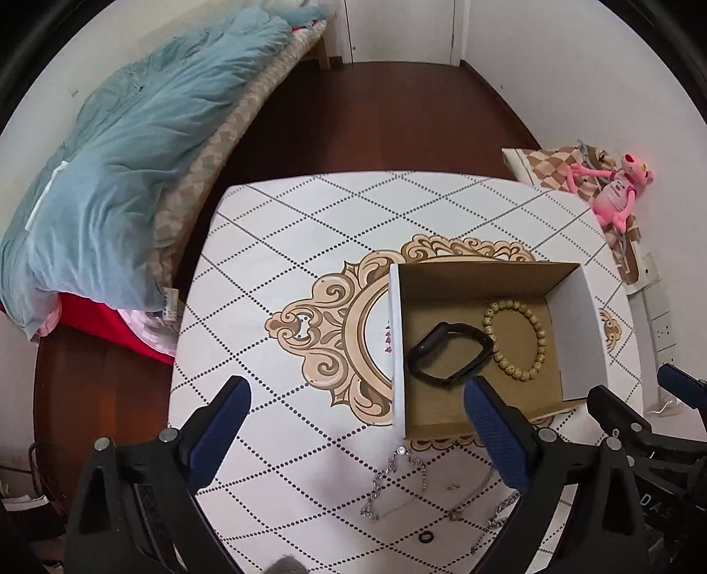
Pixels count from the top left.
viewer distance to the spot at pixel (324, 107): 47.5 inches
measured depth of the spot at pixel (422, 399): 8.6 inches
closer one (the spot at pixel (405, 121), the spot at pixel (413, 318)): the spot at pixel (413, 318)
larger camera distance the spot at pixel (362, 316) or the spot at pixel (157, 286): the spot at pixel (157, 286)
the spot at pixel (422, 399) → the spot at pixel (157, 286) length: 14.9 inches
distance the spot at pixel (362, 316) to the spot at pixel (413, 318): 1.9 inches
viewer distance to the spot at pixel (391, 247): 11.1 inches
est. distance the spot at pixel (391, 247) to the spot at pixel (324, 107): 54.3 inches
